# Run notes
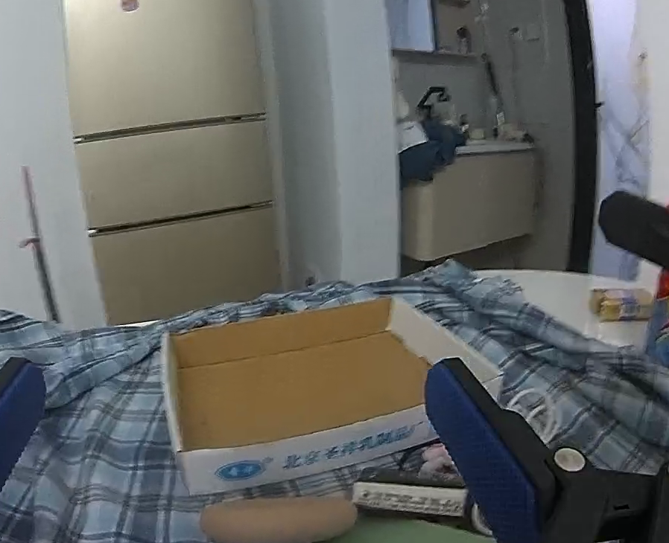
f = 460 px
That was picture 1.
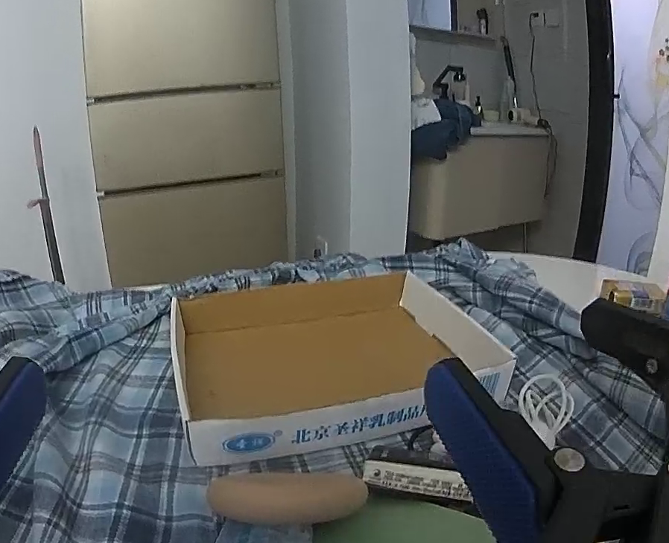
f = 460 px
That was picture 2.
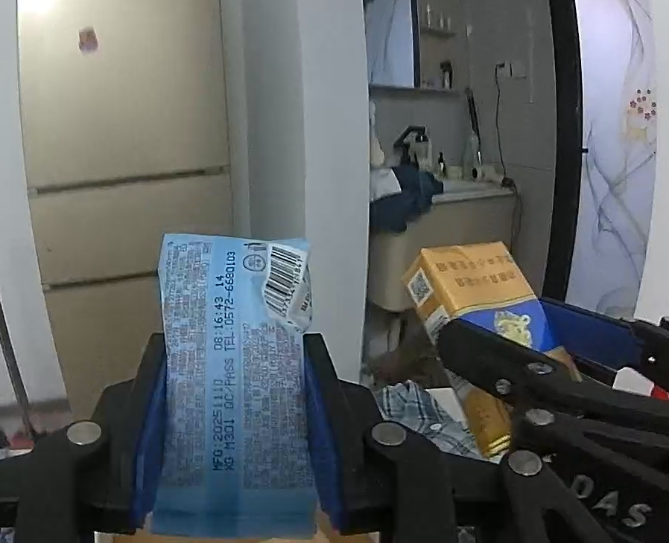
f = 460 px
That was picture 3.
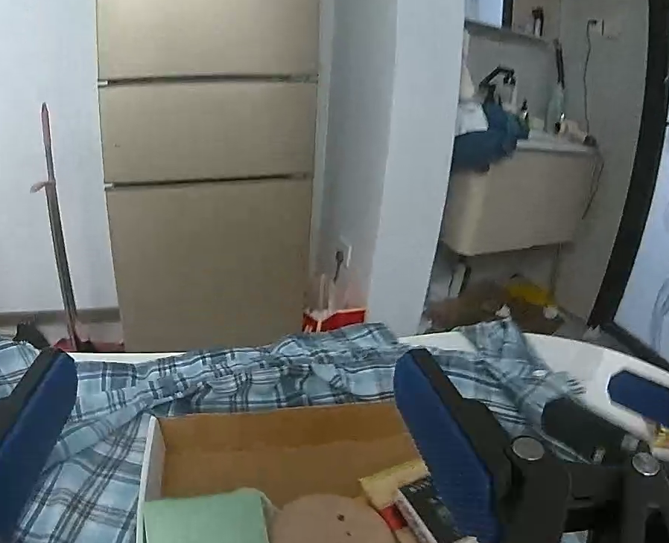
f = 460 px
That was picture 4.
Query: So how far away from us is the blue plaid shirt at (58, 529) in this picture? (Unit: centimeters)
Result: Estimated at 23.1 cm.
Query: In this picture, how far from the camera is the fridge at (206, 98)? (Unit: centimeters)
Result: 95.9 cm or so.
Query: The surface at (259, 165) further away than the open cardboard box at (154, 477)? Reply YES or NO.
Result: YES.
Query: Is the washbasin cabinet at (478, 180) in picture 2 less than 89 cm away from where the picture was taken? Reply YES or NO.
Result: NO.
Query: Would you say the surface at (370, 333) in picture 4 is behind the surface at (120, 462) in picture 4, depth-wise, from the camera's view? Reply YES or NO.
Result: YES.
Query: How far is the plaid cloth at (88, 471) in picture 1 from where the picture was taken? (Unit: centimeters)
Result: Estimated at 26.7 cm.
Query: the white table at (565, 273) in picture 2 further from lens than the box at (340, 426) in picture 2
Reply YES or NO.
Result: YES.
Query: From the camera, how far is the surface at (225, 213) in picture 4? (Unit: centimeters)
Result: It's roughly 110.3 cm from the lens.
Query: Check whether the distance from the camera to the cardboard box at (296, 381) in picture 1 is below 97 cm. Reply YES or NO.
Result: YES.
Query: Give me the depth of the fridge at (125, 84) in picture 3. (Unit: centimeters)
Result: That's 93.2 cm.
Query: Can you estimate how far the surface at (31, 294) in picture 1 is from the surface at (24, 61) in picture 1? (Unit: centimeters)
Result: 87.9 cm
